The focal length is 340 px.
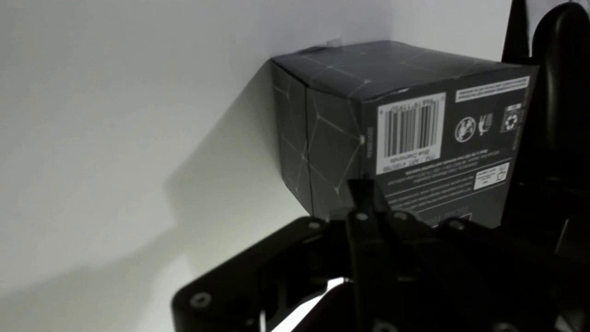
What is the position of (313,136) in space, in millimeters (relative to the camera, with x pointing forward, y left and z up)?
(210, -10, 19)

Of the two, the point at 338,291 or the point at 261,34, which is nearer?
the point at 338,291

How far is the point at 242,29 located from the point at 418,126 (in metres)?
0.146

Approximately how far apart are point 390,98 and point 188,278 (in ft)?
0.805

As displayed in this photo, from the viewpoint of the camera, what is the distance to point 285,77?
9.17 inches

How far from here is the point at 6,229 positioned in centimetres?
23.6

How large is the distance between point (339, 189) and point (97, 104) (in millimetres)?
171

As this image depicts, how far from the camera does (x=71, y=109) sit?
0.222 metres

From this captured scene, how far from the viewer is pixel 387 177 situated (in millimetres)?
176

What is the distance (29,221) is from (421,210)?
26.5cm

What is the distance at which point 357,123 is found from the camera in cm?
16.1

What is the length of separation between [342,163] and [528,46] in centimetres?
63.8

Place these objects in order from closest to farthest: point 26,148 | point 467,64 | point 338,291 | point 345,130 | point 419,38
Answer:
point 338,291 < point 345,130 < point 467,64 < point 26,148 < point 419,38

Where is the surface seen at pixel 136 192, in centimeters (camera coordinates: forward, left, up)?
(25.9, 12.3, -1.9)

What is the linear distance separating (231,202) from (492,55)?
0.296 m

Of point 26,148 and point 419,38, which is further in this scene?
point 419,38

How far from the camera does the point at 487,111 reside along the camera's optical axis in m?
0.186

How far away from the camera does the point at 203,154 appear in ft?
0.878

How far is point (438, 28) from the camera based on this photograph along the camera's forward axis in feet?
1.000

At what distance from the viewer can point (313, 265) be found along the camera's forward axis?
4.81 inches

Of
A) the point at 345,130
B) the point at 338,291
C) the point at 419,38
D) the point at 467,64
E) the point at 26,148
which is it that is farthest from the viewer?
the point at 419,38

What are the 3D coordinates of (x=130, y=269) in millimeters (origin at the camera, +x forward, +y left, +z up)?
(283, 139, -85)

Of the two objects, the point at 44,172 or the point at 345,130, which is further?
the point at 44,172
